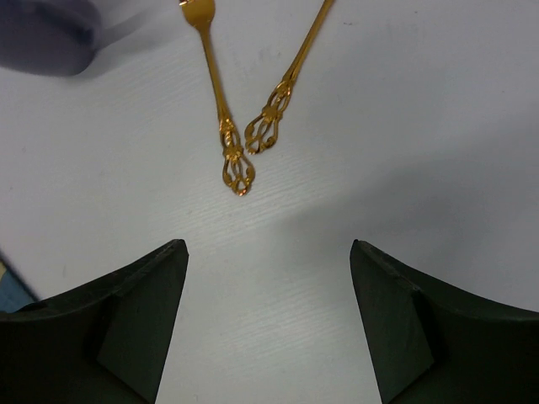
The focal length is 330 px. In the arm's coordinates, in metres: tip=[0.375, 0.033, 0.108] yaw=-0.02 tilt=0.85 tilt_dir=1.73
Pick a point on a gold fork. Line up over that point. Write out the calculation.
Gold fork: pixel (232, 151)
Spot straight below the gripper: (296, 225)
Error right in the picture ~ -0.050 m
Error up in the picture ~ 0.057 m
Picture right, in the arm's axes = (cos(yaw), sin(yaw)) = (cos(-0.02), sin(-0.02)) = (1.000, -0.020)
Picture up, in the arm's axes = (-sin(yaw), cos(yaw)) = (0.020, 1.000)
Move = error right * picture right + error up * picture up = -0.050 * (1.000, -0.020) + 0.057 * (0.020, 1.000) = (-0.049, 0.058) m
New position = tip + move = (0.375, 0.033) + (-0.049, 0.058) = (0.326, 0.091) m
Length of the move = sqrt((-0.049)**2 + 0.058**2) = 0.076 m
Lined up before moving (within 0.02 m)? 0.076 >= 0.02, so no
